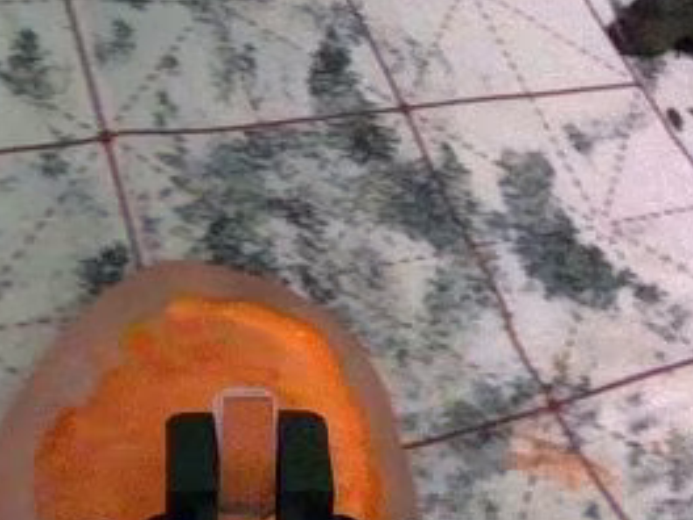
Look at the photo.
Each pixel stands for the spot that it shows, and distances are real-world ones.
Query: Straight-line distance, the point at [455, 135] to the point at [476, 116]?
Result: It comes to 1.2cm.
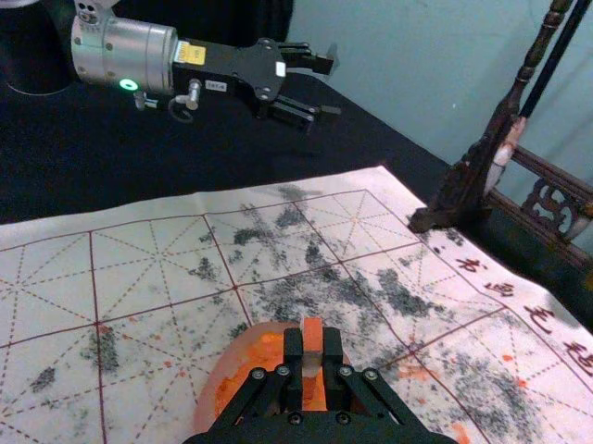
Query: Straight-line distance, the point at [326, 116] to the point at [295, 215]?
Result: It comes to 10.7cm.
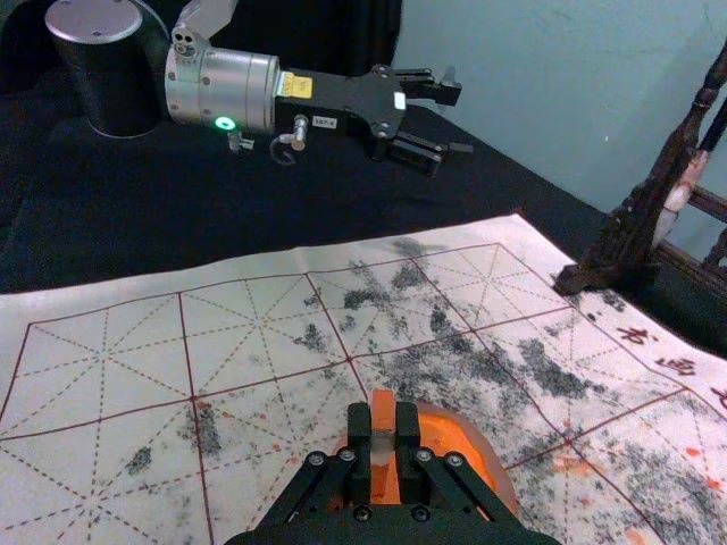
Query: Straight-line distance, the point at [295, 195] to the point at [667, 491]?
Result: It comes to 38.9cm.
